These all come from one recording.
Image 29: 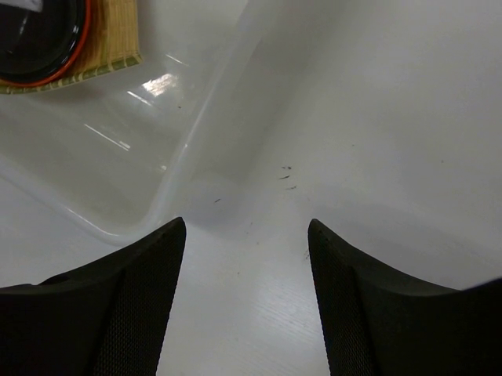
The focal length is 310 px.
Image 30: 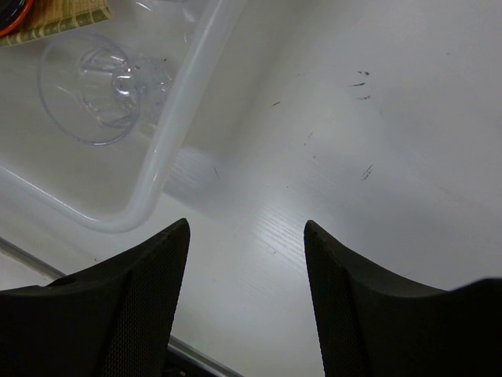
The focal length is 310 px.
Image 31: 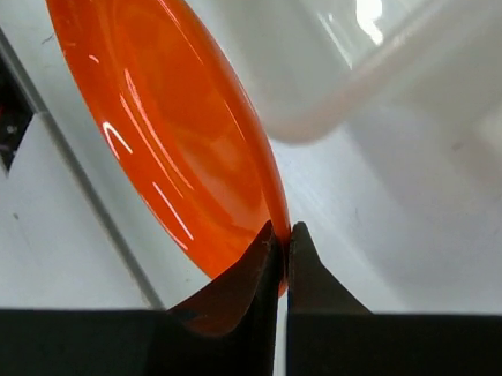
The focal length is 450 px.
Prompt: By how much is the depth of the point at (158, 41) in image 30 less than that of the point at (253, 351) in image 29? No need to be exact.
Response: 0.07m

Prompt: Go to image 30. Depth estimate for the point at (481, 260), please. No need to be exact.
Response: approx. 0.33m

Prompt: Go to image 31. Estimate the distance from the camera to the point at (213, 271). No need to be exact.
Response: approx. 0.20m

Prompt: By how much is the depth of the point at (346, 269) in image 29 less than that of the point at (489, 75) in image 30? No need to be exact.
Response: 0.19m

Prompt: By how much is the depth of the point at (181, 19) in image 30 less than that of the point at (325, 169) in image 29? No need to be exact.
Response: 0.04m

